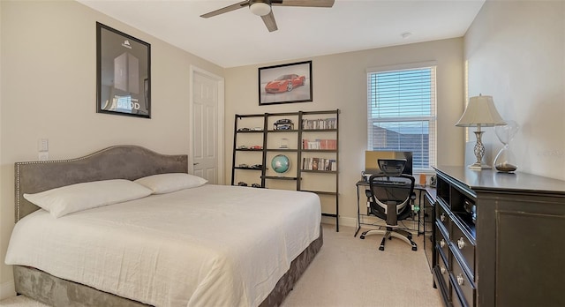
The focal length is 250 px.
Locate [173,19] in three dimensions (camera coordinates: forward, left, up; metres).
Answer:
(2.96, 1.30, 1.59)

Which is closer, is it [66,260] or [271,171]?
[66,260]

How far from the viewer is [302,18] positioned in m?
2.91

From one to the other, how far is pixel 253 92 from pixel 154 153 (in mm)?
2038

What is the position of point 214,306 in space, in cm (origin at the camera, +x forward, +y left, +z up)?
(126, 34, -78)

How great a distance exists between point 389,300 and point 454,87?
2.94 metres

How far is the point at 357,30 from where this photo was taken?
320 cm

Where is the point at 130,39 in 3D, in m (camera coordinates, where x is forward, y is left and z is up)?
(3.06, 1.87, 1.41)

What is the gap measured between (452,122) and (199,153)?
3894mm

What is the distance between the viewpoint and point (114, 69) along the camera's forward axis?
288 centimetres

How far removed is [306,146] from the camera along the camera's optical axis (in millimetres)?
4137

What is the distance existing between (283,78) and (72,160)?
10.2 ft

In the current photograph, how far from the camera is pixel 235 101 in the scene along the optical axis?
472cm

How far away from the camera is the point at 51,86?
2.38m

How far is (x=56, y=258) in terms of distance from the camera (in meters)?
1.76

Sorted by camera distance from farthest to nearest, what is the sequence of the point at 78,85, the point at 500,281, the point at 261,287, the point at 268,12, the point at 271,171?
the point at 271,171 → the point at 78,85 → the point at 268,12 → the point at 261,287 → the point at 500,281

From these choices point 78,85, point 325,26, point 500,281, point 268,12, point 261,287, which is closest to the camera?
point 500,281

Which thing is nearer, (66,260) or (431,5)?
(66,260)

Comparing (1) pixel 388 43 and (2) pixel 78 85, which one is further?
(1) pixel 388 43

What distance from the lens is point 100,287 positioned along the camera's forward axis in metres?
1.60

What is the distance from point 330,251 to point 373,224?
1.12 m

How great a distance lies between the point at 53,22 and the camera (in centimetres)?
238

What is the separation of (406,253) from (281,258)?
1861mm
